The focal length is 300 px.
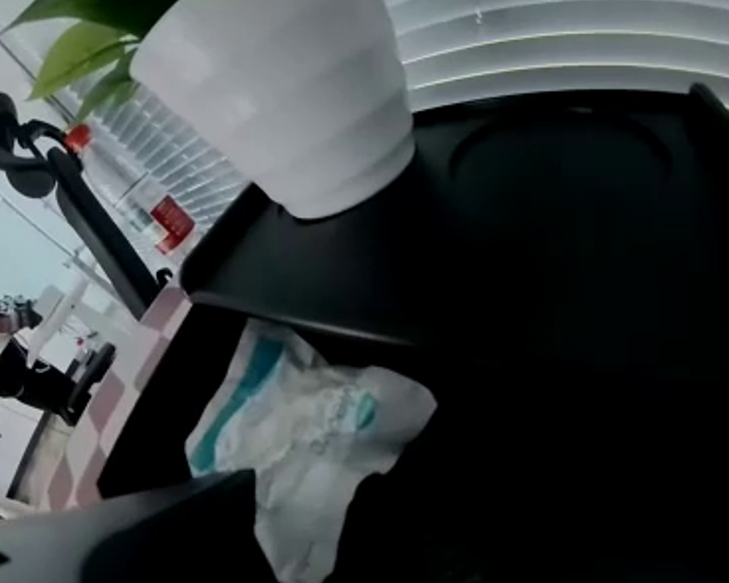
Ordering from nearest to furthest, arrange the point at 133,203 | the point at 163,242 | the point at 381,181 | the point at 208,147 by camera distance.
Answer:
the point at 381,181 < the point at 133,203 < the point at 163,242 < the point at 208,147

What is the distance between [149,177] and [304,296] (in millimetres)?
349

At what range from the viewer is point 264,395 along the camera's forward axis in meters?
0.131

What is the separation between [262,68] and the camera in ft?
0.269

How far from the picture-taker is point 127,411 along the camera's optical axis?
0.766 feet

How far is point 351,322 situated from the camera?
0.316 feet

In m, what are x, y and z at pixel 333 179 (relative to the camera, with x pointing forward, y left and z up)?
(0.124, 0.012, 0.048)

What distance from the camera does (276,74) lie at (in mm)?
85

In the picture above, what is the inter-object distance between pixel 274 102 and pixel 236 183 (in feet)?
1.373

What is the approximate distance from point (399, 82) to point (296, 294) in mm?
98

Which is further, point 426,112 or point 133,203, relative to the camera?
point 133,203

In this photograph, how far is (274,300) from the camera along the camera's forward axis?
0.402ft

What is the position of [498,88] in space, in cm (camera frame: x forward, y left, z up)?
(20.9, -10.6, 16.0)

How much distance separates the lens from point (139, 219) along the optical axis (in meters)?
0.317

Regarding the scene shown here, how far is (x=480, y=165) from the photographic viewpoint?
11.9cm

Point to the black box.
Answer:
[601, 286]

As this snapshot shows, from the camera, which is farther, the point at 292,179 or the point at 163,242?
the point at 163,242

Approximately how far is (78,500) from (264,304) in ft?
1.062
